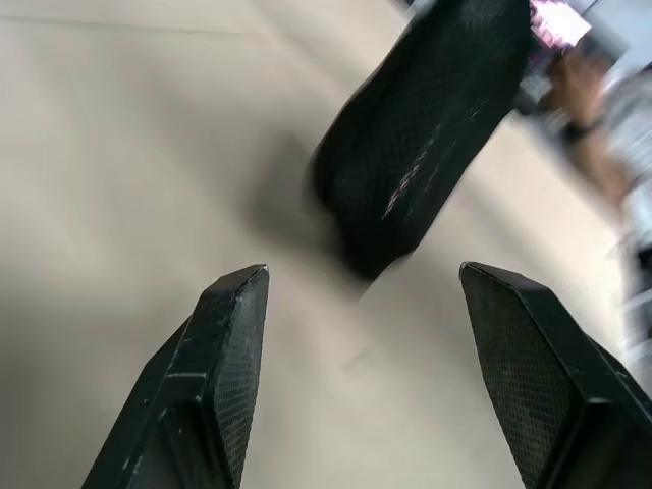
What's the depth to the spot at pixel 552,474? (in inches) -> Close to 2.5 inches.
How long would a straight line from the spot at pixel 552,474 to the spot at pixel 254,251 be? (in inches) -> I get 5.0 inches.
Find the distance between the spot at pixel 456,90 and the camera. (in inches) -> It's about 6.1 inches away.
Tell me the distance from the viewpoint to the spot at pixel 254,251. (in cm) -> Looks like 16.6 centimetres.
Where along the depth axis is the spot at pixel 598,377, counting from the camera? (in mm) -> Approximately 59 millimetres.
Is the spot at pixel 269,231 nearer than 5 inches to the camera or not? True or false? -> False.
